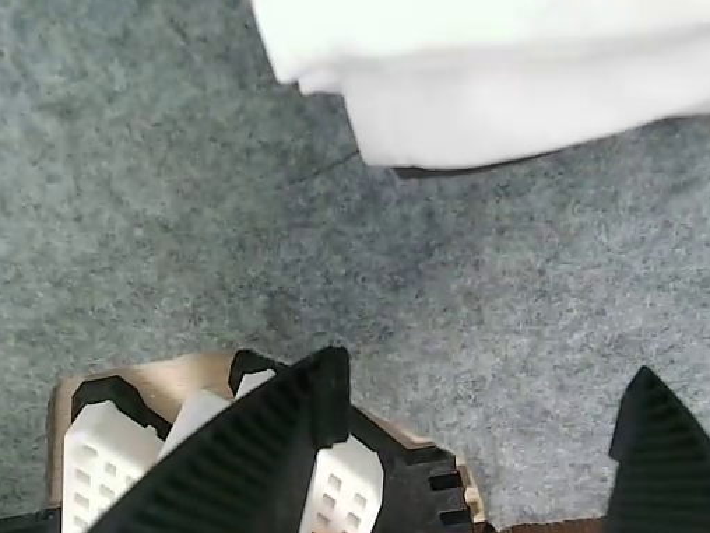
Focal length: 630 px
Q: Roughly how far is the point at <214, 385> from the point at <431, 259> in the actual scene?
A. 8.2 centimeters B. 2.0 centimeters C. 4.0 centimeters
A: A
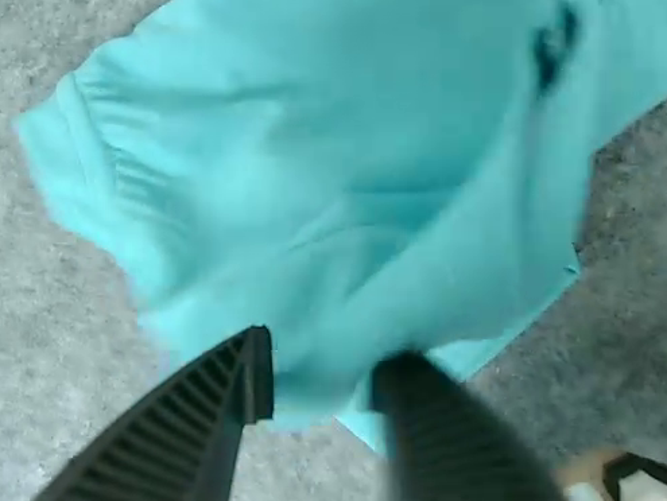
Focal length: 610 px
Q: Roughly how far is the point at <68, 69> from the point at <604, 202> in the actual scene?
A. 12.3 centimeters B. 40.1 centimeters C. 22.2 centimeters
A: C
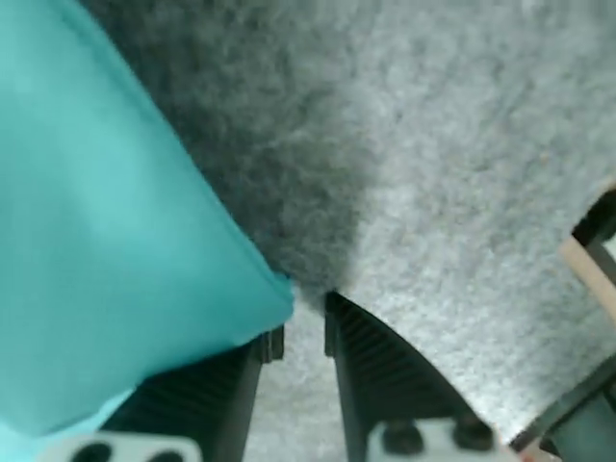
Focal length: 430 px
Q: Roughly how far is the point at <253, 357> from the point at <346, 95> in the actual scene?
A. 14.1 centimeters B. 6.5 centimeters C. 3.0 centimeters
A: B
